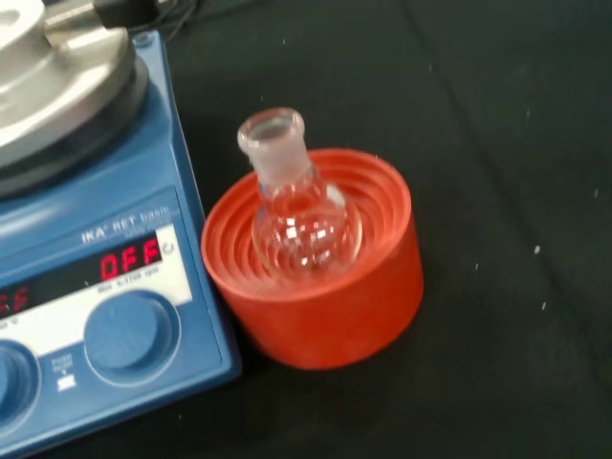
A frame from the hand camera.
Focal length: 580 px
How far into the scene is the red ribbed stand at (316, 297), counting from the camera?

That's 8.8 inches.

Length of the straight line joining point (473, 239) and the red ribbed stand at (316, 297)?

Estimated: 4.0 inches.

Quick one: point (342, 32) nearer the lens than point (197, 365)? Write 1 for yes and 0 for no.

0

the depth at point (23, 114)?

That's 11.4 inches.

